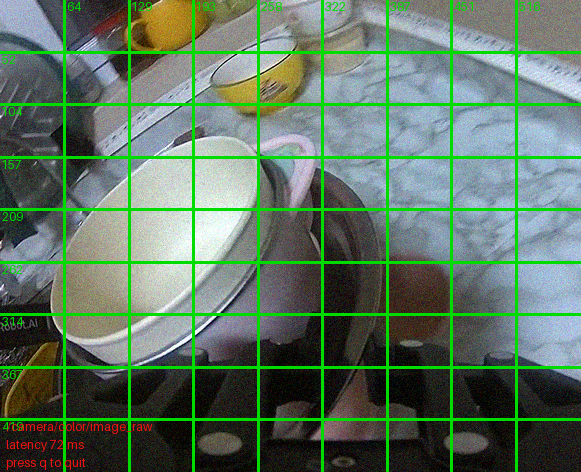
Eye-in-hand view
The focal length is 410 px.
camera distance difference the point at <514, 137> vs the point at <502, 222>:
2.0 in
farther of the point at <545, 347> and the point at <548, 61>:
the point at <548, 61>
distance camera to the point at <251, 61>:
23.1 in
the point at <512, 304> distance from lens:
10.1 in
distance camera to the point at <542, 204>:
11.6 in
